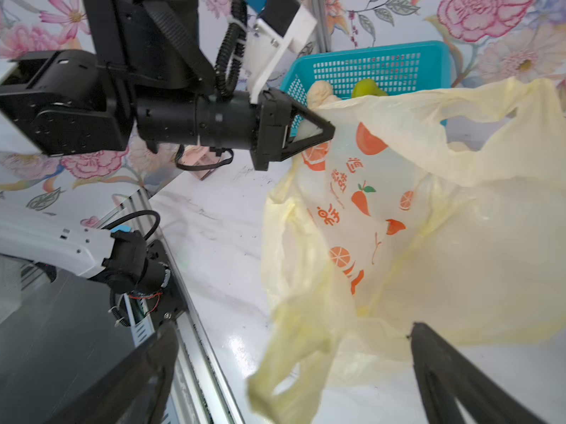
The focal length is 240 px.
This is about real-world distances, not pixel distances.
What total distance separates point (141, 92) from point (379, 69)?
0.54 metres

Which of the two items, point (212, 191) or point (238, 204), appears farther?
point (212, 191)

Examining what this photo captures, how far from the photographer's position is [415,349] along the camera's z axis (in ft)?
0.30

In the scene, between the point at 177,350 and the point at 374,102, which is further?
the point at 374,102

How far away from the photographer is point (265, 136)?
22.7cm

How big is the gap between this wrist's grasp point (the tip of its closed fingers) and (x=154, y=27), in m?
0.20

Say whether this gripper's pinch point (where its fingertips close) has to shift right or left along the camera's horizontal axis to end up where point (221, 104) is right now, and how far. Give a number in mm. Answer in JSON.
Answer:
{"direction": "left", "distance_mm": 62}

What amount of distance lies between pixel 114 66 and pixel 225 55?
8.4cm

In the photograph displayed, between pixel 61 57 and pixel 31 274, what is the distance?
0.76 metres

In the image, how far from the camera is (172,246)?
0.58 metres

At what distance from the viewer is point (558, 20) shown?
1.181 ft

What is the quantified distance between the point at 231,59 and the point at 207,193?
1.468 ft

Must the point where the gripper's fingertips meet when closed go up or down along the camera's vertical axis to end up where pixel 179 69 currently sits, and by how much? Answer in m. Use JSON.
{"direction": "up", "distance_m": 0.150}

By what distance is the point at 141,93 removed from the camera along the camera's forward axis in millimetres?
205

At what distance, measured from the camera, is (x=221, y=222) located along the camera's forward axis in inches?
22.34

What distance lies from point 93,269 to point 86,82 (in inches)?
12.38

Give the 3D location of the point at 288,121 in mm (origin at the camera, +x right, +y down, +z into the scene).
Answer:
(5, -80, 221)

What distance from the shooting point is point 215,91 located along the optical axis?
220 millimetres

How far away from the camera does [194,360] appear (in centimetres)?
43.5

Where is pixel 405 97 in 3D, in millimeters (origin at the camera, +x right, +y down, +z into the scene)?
(124, -108, 230)

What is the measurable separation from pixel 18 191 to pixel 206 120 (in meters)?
0.66

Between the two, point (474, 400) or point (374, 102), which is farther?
point (374, 102)

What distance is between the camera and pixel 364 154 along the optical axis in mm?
289

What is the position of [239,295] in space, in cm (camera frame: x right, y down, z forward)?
(-8.2, 14.9, 46.5)

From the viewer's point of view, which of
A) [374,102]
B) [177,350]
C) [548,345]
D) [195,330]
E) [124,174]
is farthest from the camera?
[124,174]

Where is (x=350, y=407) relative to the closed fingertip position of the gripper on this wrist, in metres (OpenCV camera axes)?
(0.089, 0.204, 0.235)

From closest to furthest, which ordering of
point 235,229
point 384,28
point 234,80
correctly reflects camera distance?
point 234,80 → point 235,229 → point 384,28
